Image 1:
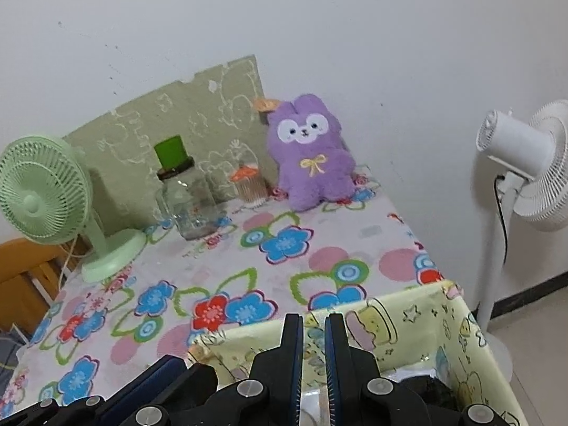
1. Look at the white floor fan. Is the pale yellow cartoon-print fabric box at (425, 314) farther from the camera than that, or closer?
closer
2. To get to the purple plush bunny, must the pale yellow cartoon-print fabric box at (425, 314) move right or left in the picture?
left
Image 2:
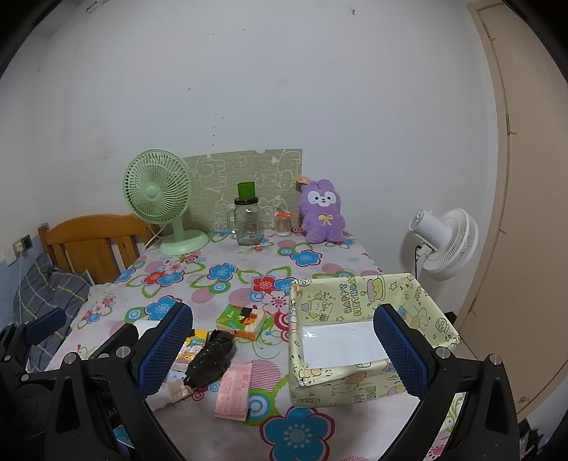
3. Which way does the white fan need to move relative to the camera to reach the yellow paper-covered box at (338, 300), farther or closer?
closer
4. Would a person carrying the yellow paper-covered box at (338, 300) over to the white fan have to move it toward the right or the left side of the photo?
right
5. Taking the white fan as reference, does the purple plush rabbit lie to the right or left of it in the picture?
left
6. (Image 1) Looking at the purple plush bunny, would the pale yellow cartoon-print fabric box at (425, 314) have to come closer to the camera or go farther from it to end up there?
farther
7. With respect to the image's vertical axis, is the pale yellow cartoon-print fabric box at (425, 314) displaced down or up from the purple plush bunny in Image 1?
down
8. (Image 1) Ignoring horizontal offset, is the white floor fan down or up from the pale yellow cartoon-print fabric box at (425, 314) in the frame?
up
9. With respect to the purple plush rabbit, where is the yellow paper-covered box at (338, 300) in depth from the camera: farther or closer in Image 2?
closer
